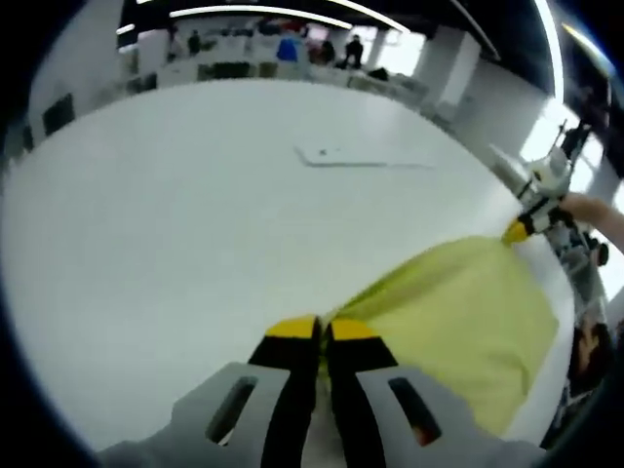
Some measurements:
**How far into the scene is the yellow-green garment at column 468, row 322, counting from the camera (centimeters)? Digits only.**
13.2

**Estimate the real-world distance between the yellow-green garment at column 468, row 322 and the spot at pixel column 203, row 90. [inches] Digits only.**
28.6

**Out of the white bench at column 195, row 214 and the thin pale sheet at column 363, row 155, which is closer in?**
white bench

